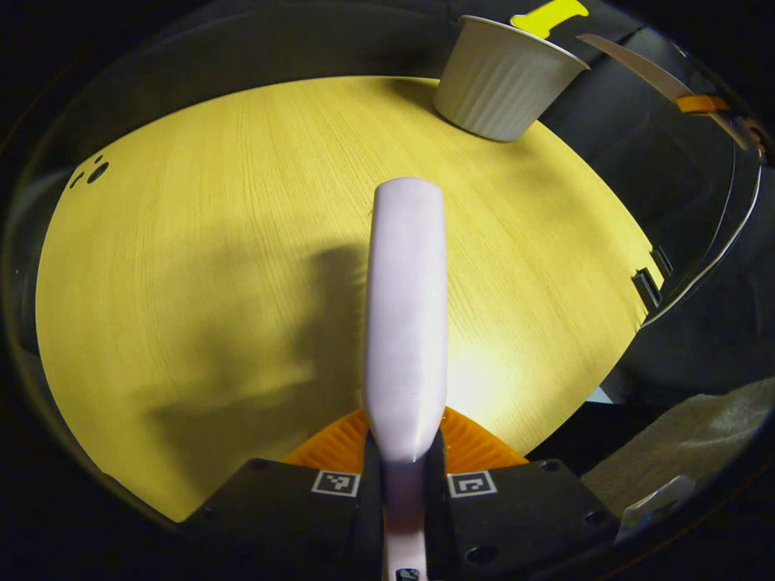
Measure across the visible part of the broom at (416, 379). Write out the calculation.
Actual size ≈ 3.3 cm
Opposite edges: (363, 378), (446, 380)
Size in pixels = sqrt((446 - 363)^2 + (380 - 378)^2) = 83 px
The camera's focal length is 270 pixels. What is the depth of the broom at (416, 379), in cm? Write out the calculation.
Distance = focal length * actual size / size in pixels = 270 * 3.3 / 83 = 10.7 cm
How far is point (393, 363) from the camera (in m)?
0.097
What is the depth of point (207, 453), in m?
0.133
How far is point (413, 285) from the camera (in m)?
0.107
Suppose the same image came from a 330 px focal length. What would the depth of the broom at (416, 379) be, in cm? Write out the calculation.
Distance = focal length * actual size / size in pixels = 330 * 3.3 / 83 = 13.1 cm
